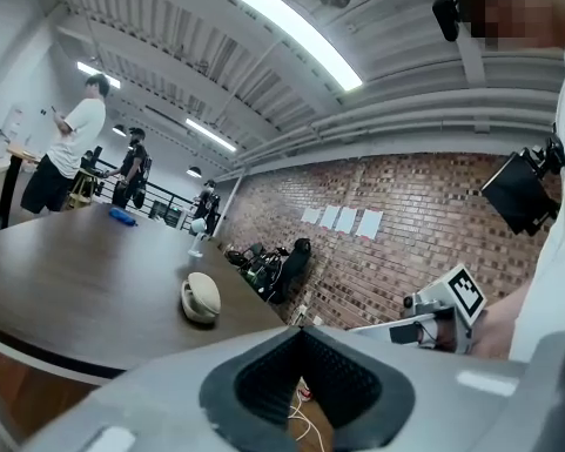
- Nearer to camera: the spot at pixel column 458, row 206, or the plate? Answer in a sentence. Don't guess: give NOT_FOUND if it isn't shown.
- NOT_FOUND
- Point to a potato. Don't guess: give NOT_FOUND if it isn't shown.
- NOT_FOUND
- Which of the spot at pixel column 262, row 190 and the case is the camera farther from? Answer in a sentence. Don't guess: give NOT_FOUND if it isn't shown.
- The spot at pixel column 262, row 190 lies farther out.
- Depth reading at the spot at pixel column 398, row 109? Answer in a sentence.
- It's roughly 59.4 inches from the lens.
